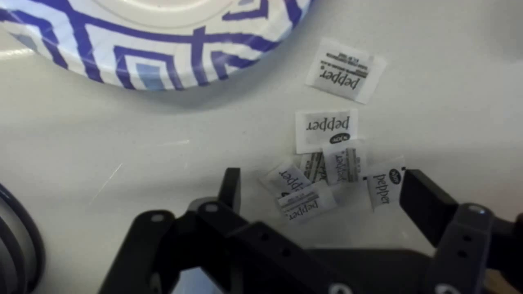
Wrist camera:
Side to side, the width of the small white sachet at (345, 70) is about 0.026 meters.
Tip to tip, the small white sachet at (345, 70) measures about 0.039 meters.
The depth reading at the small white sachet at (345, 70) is 0.163 meters.
